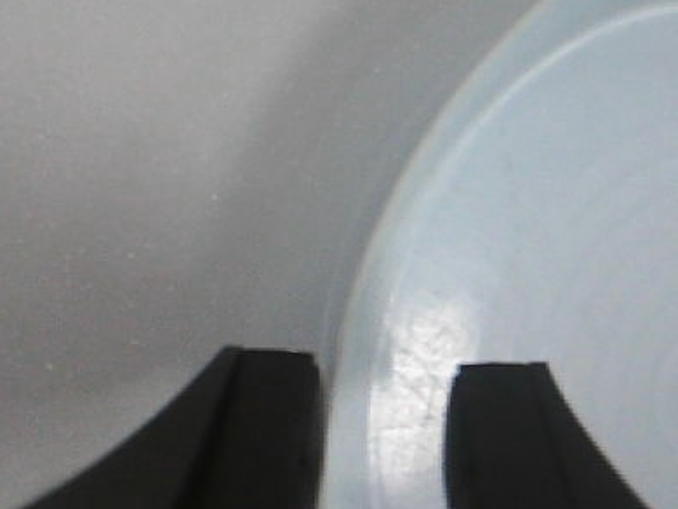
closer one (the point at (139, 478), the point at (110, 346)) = the point at (139, 478)
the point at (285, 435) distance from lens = 95 mm
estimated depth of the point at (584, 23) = 151 mm
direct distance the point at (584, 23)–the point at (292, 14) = 54 mm
